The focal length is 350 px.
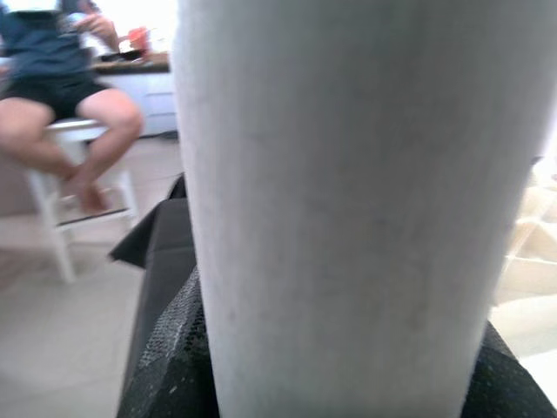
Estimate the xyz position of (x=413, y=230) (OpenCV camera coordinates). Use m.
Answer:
(0.018, 0.003, 0.048)

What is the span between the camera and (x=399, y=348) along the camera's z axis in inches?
2.19

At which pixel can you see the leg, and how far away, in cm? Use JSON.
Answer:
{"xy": [348, 201], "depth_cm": 4.6}

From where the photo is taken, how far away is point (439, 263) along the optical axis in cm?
5.1

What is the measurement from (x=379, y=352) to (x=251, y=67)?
46mm

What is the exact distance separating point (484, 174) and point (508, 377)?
0.124 feet

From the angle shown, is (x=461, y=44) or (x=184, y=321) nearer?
(x=461, y=44)

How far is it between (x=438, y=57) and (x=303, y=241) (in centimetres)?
2.8

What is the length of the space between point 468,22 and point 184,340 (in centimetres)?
6.1

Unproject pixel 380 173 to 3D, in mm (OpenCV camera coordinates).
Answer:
(13, -4, 44)

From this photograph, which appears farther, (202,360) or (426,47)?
(202,360)

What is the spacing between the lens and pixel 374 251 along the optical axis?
0.048 m

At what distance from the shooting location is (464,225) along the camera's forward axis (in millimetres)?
49

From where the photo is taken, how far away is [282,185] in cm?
4.7

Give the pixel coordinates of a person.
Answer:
(64,97)

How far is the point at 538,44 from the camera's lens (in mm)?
43

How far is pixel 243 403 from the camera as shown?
5.8cm

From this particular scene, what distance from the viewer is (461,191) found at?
0.047 m
